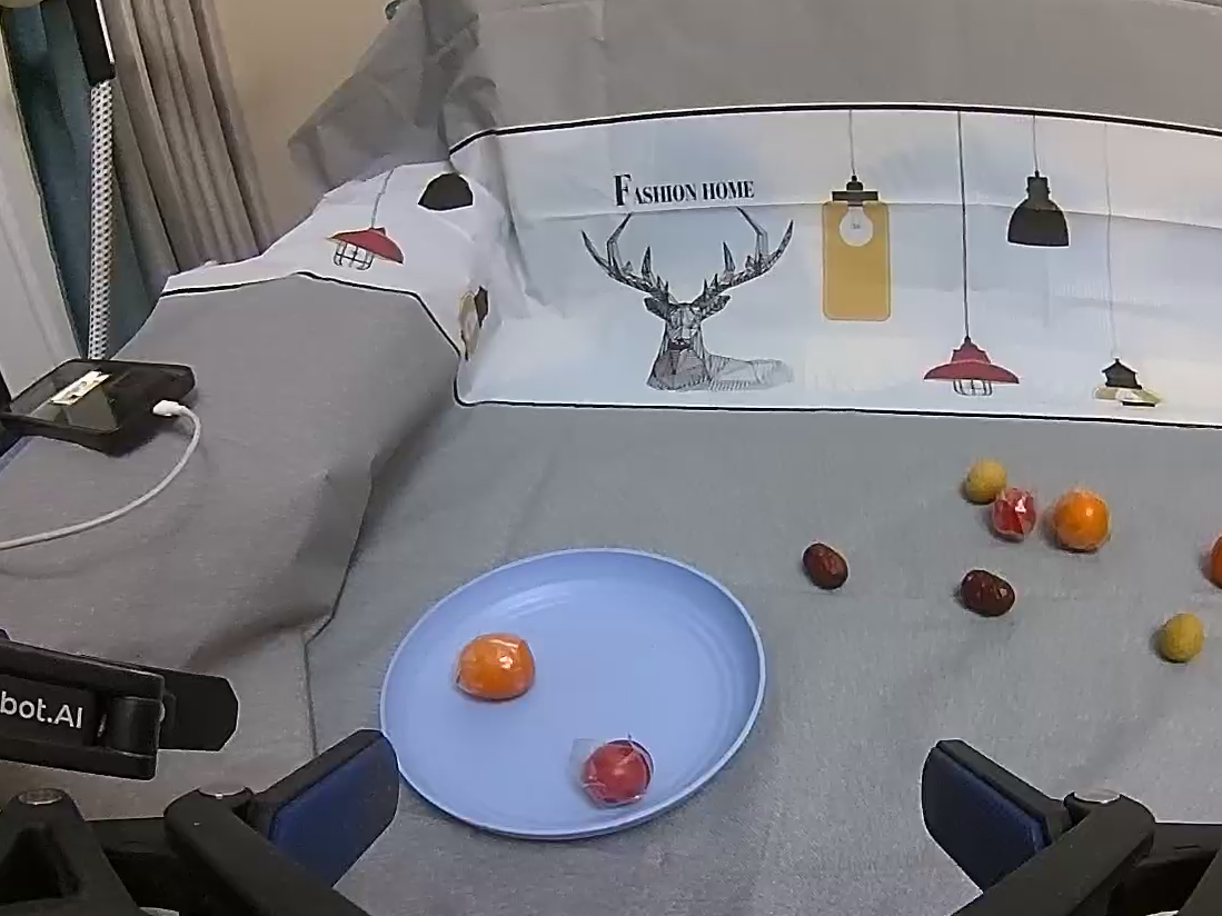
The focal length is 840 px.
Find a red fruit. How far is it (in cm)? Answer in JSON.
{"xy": [615, 774], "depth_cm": 36.5}
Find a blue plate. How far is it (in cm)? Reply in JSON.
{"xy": [646, 654], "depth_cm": 44.6}
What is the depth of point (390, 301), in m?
0.594
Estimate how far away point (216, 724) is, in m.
0.169
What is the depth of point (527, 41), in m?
0.666
